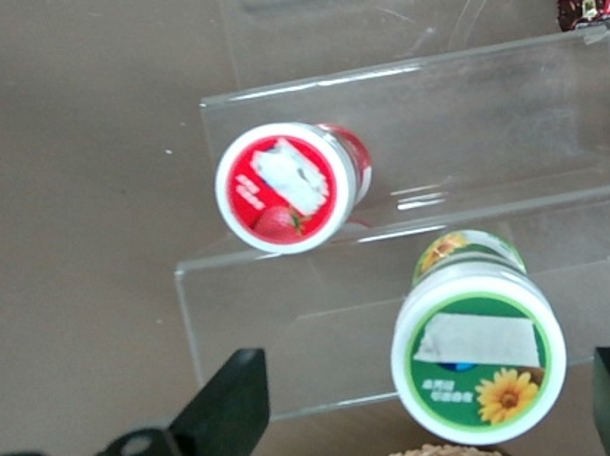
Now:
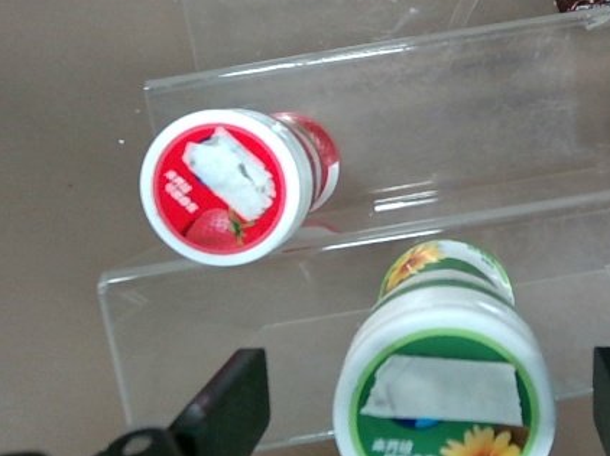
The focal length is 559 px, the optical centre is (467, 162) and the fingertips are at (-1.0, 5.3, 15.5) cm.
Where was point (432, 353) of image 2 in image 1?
[468, 311]
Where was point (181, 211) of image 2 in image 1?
[250, 208]
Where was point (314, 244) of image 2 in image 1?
[352, 237]
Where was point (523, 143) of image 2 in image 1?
[532, 147]
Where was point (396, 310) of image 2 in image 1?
[438, 280]
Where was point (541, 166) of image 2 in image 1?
[547, 167]
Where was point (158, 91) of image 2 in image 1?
[213, 107]
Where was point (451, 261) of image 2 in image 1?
[475, 246]
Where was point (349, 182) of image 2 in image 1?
[379, 183]
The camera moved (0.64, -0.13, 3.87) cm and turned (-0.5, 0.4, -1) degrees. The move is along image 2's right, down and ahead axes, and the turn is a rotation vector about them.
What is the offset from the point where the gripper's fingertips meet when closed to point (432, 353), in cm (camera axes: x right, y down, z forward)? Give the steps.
Match in image 1: (468, 311)
Lens distortion: small
With the camera's turn undone = (468, 311) rotated by (0.5, -0.4, 1) degrees = (462, 306)
Disparity in y = 306 - 353 = -47 px
Pixels from centre = 306 - 162 = 144 px
Depth = (focal length × move down - pixels from centre × move ahead) / disparity = (559 × (-0.13) - 144 × 3.87) / (-47) = (-72.67 - 557.28) / (-47) = -629.95 / (-47) = 13.4 cm
Right of the camera = (x - centre x) × depth / focal length = (432 - 467) × 13.4 / 559 = -0.8 cm
Down from the camera = (y - centre y) × depth / focal length = (353 - 162) × 13.4 / 559 = 4.6 cm
From the fingertips = (right, down, depth) - fingertips = (-0.8, 4.6, 13.4) - (-1.0, 5.3, 15.5) = (0.2, -0.7, -2.1) cm
Would the fingertips close on that exact spot? yes
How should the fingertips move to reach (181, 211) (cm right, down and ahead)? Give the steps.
Match in image 1: (250, 208)
Lens distortion: small
With the camera's turn undone = (250, 208) rotated by (0.5, -0.4, 1) degrees = (245, 199)
Disparity in x = 245 - 181 = 64 px
Pixels from centre = 245 - 467 = -222 px
Depth = (focal length × move right - pixels from centre × move ahead) / disparity = (559 × 0.64 - (-222) × 3.87) / 64 = (357.76 - (-859.14)) / 64 = 1216.9 / 64 = 19.0 cm
Right of the camera = (x - centre x) × depth / focal length = (181 - 467) × 19.0 / 559 = -9.7 cm
Down from the camera = (y - centre y) × depth / focal length = (211 - 162) × 19.0 / 559 = 1.7 cm
From the fingertips = (right, down, depth) - fingertips = (-9.7, 1.7, 19.0) - (-1.0, 5.3, 15.5) = (-8.7, -3.6, 3.5) cm
Would the fingertips close on that exact spot? no
